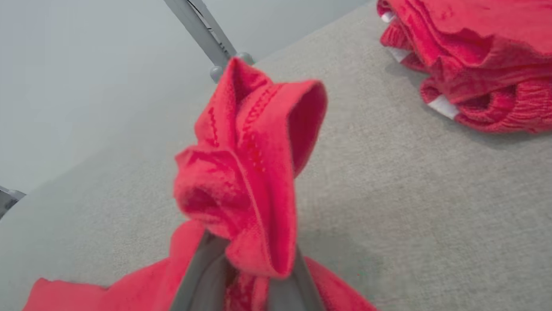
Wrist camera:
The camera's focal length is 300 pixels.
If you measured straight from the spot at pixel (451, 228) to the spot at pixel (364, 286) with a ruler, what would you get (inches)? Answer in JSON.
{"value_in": 2.2}
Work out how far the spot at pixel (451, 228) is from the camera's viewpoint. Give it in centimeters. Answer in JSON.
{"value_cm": 17.1}
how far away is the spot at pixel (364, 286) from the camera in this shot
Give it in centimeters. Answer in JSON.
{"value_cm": 17.2}
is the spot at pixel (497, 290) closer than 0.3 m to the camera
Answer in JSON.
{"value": true}
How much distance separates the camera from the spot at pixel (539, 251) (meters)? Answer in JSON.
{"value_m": 0.150}
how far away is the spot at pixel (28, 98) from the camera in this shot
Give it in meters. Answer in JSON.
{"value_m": 0.739}
